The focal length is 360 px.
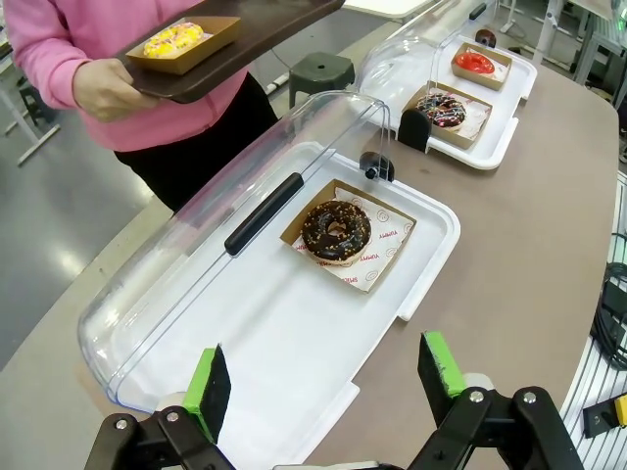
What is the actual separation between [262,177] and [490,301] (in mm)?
340

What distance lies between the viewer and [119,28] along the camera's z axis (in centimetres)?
39.4

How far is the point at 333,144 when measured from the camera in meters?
0.36

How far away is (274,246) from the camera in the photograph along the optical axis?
0.50 meters

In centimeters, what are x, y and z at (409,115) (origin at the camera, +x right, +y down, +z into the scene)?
(15.8, -20.6, 54.5)

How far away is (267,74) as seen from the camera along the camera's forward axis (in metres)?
2.32

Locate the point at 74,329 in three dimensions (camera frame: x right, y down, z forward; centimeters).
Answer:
(-117.8, 44.4, 144.1)

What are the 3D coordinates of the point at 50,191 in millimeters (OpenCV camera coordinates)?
(-1855, -343, 2007)

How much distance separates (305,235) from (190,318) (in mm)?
195

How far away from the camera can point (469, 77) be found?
669 millimetres

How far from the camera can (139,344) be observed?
0.26m

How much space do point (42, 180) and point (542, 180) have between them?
114.41 inches

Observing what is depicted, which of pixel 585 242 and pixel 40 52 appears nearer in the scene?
pixel 40 52

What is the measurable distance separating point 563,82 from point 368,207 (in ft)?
2.31

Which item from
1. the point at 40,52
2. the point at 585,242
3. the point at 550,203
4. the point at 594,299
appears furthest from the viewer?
the point at 550,203

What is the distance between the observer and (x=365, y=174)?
0.51 meters

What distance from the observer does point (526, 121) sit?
0.61m

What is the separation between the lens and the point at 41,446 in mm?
1115

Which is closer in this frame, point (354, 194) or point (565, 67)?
point (354, 194)

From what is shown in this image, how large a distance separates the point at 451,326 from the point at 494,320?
0.06m

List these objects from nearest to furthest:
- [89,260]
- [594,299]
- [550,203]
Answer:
[594,299] < [550,203] < [89,260]

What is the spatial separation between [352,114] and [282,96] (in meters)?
1.96

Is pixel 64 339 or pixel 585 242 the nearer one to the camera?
pixel 585 242
